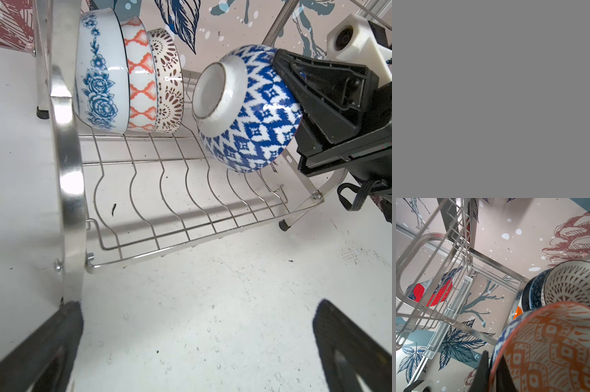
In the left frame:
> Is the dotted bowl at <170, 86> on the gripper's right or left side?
left
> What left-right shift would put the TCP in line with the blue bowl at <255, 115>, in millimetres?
right by 49mm
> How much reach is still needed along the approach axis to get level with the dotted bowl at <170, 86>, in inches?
8in
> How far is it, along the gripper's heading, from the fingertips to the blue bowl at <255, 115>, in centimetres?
13cm
